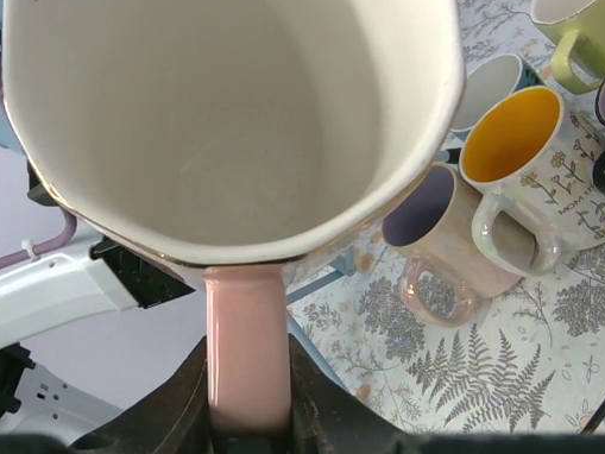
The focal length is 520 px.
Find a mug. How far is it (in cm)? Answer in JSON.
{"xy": [543, 175], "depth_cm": 36.7}
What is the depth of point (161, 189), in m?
0.16
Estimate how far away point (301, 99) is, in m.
0.16
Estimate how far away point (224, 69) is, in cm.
15.7
